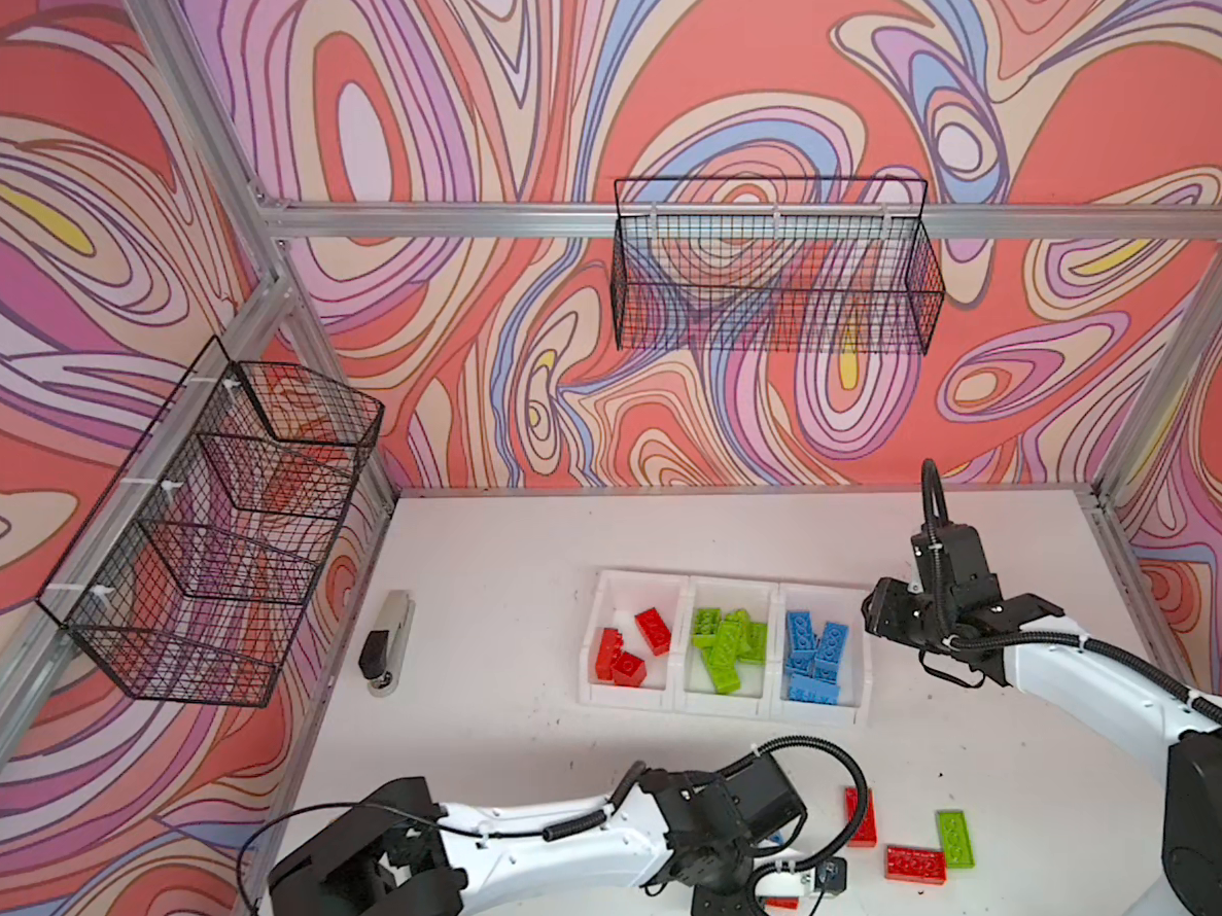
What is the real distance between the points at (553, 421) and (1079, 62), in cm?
81.4
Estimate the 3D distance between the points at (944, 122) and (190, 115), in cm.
83.0
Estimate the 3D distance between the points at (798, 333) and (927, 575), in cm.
48.9
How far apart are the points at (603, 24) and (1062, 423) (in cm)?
85.5
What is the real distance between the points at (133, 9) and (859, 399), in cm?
94.2
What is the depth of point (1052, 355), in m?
1.111
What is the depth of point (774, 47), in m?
0.820
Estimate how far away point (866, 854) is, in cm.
86.2
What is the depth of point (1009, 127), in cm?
88.2
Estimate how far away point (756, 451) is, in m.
1.239
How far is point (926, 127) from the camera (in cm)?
88.4
